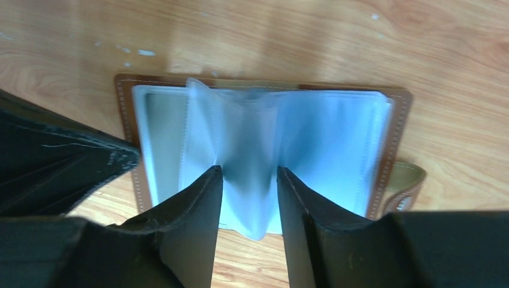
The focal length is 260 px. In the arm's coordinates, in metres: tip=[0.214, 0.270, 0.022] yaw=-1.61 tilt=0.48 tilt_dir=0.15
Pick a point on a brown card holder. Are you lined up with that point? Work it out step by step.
Brown card holder: pixel (400, 176)
Going straight down, the gripper lands at: (241, 173)
Error right in the picture: about 0.093 m
Error up in the picture: about -0.004 m
Picture right, in the arm's axes = (cos(yaw), sin(yaw)) = (cos(-1.61), sin(-1.61)) = (-0.039, -0.999)
Picture up, in the arm's axes = (-sin(yaw), cos(yaw)) = (0.999, -0.039)
Move = error right * picture right + error up * picture up = 0.093 * (-0.039, -0.999) + (-0.004) * (0.999, -0.039) = (-0.008, -0.093) m
Goal = tip + move = (0.214, 0.270) + (-0.008, -0.093) = (0.206, 0.177) m
Distance to move = sqrt((-0.008)^2 + (-0.093)^2) = 0.093 m
Lined up (within 0.02 m)? 0.093 >= 0.02, so no
